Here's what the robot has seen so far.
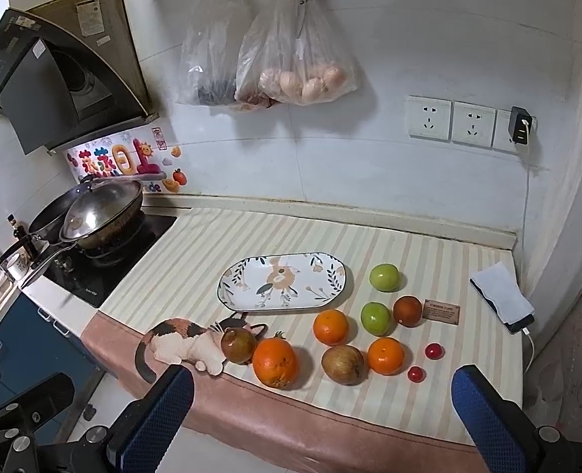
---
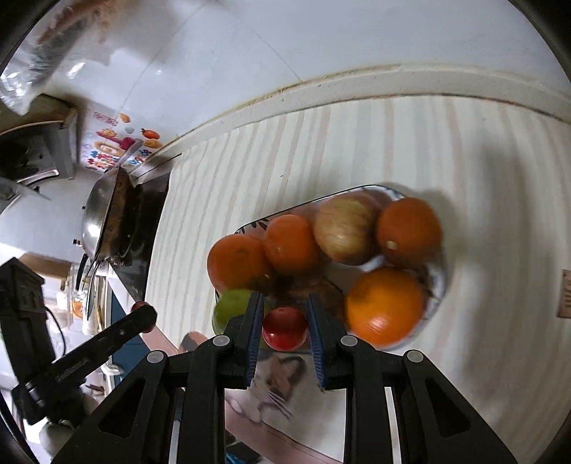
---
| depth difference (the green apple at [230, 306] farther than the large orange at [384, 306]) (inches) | 1.4 |
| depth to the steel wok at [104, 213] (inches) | 17.1 |
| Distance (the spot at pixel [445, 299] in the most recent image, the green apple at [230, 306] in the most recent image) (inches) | 7.7 |
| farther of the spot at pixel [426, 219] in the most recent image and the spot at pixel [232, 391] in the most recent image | spot at pixel [232, 391] in the most recent image |
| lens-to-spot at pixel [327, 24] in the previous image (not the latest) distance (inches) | 19.0 |
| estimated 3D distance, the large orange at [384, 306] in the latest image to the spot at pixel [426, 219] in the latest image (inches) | 2.7 |
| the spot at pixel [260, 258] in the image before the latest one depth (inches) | 28.2 |
